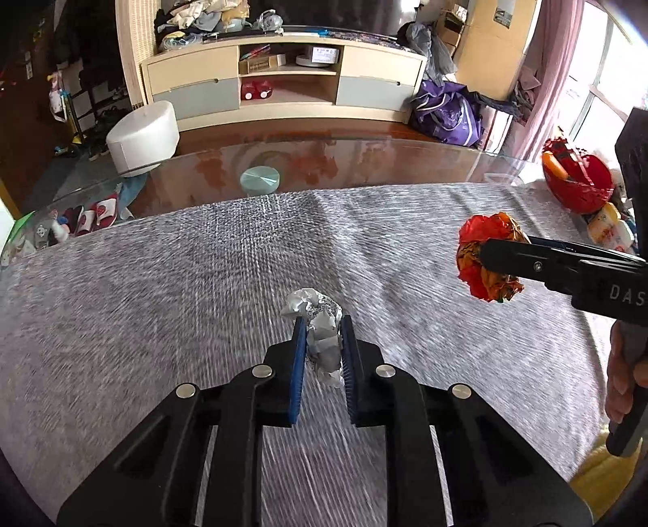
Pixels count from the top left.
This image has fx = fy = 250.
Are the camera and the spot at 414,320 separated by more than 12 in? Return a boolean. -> false
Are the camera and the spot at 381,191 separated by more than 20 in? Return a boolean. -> false
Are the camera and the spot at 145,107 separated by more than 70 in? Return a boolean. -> false
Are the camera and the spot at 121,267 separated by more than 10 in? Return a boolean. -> false
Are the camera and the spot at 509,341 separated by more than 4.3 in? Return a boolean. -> true
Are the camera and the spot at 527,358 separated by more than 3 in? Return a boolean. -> true
